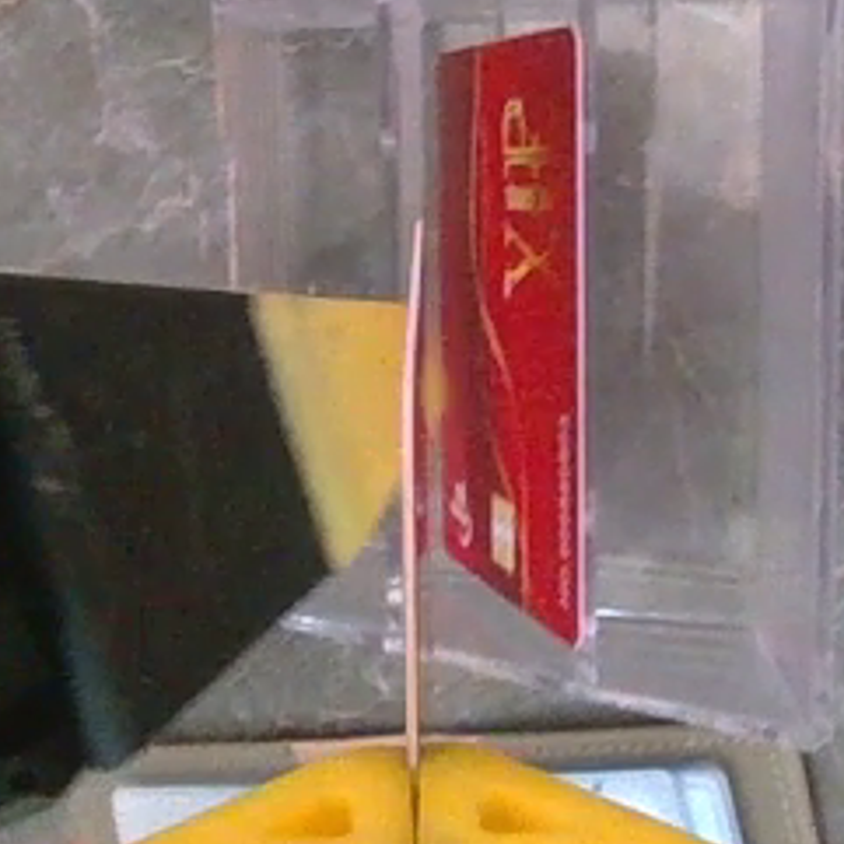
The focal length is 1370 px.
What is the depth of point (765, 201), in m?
0.228
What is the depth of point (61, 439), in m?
0.151
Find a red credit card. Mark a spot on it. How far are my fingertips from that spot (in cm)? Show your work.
Where the fingertips would meet: at (425, 811), depth: about 9.3 cm
Red credit card: at (513, 96), depth: about 20.2 cm
Forward = object depth - fingertip depth = 20.2 - 9.3 = 10.9 cm
Right of the fingertips: about 1.3 cm
Down from the fingertips: about -6.5 cm
Distance = sqrt(forward^2 + right^2 + down^2) = sqrt(10.9^2 + 1.3^2 + (-6.5)^2) = 12.8 cm
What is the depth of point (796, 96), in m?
0.223
